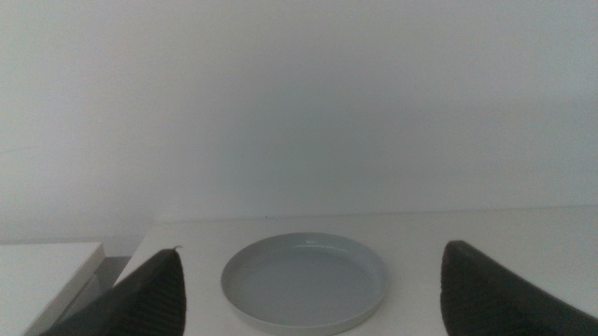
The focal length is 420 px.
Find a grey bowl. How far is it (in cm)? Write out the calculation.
Pixel: (305, 282)
Edges: (221, 284), (389, 284)
Size in the image = 389 - 221 = 168 px
Real size ≈ 18.1 cm
Depth = focal length * real size / size in the image = 420 * 18.1 / 168 = 45.3 cm
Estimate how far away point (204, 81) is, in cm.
58.2
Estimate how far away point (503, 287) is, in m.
0.089
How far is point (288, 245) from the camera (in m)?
0.550
